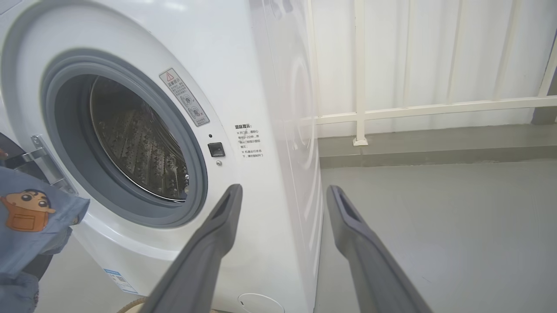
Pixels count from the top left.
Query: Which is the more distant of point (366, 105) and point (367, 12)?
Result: Point (366, 105)
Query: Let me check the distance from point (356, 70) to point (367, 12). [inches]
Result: 10 inches
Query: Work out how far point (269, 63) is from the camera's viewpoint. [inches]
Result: 10 inches
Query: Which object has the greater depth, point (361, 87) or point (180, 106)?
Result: Point (361, 87)
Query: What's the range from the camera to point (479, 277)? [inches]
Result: 21 inches
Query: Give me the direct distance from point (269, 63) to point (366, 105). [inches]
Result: 41 inches
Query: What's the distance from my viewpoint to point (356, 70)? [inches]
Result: 42 inches
